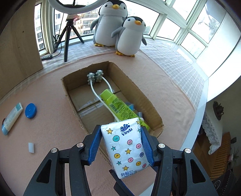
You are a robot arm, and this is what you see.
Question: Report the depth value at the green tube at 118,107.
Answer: ~8.6 inches

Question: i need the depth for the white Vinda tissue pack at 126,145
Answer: ~4.0 inches

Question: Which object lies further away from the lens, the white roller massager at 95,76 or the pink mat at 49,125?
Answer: the white roller massager

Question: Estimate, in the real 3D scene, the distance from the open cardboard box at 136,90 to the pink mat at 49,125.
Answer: ~10.4 inches

